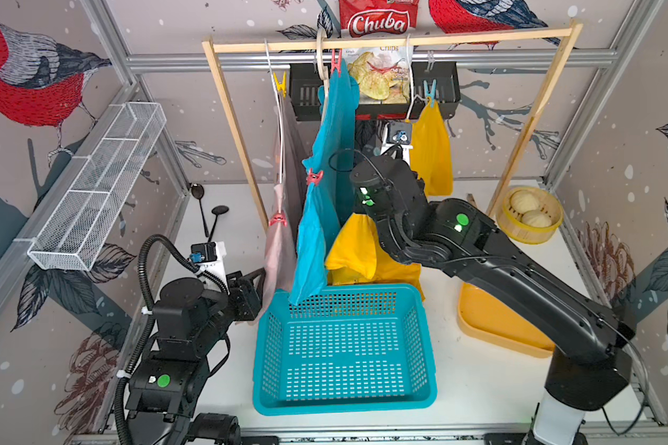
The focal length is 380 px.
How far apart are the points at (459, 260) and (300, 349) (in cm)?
58.2
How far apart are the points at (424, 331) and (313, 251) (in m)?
0.335
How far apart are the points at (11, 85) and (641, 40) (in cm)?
129.1
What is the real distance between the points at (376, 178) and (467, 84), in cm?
74.8
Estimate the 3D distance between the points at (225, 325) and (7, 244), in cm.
38.9
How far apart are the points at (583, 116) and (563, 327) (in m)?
0.858
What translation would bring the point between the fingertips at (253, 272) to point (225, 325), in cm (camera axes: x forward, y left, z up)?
-12.8, 1.3, -6.3
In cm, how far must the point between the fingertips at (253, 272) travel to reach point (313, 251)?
15.7
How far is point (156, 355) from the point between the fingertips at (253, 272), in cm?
22.9
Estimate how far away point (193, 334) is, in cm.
52.4
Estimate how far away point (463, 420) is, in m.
0.797
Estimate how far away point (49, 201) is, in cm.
70.0
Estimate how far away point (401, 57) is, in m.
0.874
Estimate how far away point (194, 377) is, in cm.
49.9
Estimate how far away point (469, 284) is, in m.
0.445
